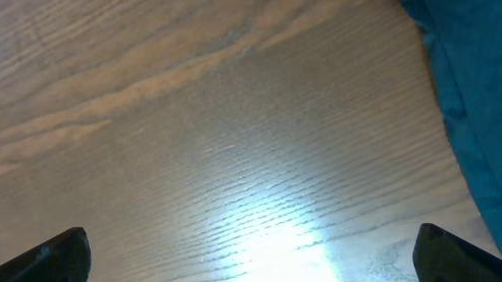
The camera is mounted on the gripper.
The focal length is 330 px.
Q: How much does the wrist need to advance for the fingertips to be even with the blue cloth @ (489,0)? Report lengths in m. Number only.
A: 0.159
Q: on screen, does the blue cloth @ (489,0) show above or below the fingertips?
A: above
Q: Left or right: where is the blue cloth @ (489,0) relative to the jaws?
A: right
